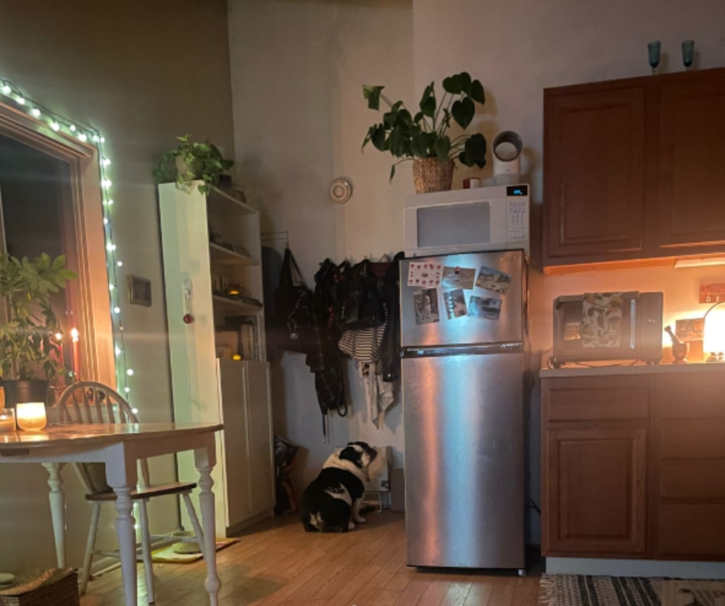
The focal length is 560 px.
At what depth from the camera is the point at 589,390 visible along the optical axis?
89.0 inches

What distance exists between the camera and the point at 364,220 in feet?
12.8

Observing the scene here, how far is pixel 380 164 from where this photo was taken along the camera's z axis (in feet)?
12.7

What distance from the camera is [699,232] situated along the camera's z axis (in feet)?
7.80

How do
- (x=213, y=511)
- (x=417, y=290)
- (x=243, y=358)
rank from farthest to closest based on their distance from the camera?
(x=243, y=358), (x=417, y=290), (x=213, y=511)

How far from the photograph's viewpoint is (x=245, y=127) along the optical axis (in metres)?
4.11

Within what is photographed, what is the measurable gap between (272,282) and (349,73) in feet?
5.15

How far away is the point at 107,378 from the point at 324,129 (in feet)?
7.45

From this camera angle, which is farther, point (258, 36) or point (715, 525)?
point (258, 36)

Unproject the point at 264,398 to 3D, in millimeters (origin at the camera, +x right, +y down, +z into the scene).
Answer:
(-617, 607, 3516)

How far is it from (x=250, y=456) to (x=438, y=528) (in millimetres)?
1303

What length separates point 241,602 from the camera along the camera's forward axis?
214cm

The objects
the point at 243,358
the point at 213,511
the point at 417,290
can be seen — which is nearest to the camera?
the point at 213,511

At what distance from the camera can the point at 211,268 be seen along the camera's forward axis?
3.11 metres

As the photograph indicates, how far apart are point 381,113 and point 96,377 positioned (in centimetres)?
245

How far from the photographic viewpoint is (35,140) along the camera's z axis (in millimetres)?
2369

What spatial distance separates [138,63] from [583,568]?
3.32m

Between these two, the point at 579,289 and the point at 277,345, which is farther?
the point at 277,345

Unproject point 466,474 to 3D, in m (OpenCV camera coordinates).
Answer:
(0.45, 0.74, 2.39)

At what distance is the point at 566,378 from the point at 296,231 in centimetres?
232

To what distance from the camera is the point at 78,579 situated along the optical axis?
82.9 inches

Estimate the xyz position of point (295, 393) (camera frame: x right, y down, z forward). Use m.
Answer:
(-0.48, 0.65, 3.96)
